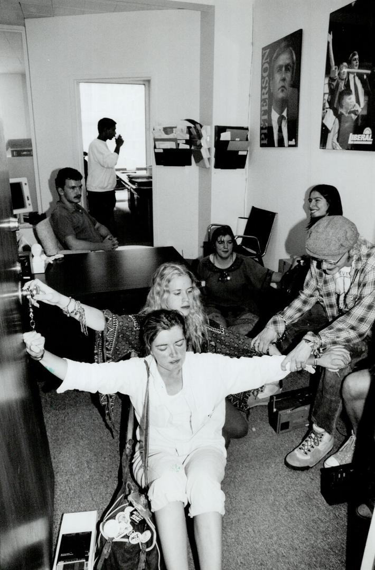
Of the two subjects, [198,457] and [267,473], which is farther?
[267,473]

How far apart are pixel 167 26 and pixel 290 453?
4.96 m

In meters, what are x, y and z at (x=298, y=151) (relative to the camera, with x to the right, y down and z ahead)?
(1.01, -1.21, 3.95)

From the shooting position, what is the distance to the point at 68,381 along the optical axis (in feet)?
5.36

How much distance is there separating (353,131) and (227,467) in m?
2.38

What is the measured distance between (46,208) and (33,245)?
3013mm

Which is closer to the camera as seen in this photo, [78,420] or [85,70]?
[78,420]

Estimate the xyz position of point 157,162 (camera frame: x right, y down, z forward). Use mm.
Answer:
(-382, -1565, 5555)

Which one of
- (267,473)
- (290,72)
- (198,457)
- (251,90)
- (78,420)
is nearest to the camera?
(198,457)

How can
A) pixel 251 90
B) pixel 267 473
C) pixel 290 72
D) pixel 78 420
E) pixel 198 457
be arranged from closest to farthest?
1. pixel 198 457
2. pixel 267 473
3. pixel 78 420
4. pixel 290 72
5. pixel 251 90

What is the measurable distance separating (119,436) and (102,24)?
15.8 ft

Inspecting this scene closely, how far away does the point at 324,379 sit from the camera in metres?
2.27

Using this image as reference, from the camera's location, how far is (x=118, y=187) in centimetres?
980

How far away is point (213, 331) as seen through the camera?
7.19 ft

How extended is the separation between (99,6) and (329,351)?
15.5 ft

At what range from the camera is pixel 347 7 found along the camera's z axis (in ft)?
10.0

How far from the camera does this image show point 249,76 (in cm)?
486

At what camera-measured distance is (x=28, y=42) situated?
523 centimetres

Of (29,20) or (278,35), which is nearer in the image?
(278,35)

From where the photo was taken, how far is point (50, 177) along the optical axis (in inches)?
224

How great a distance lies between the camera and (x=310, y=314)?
110 inches

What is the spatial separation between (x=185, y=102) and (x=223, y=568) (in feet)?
16.4

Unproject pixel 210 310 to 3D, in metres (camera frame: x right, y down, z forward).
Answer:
(0.16, 0.17, 3.01)
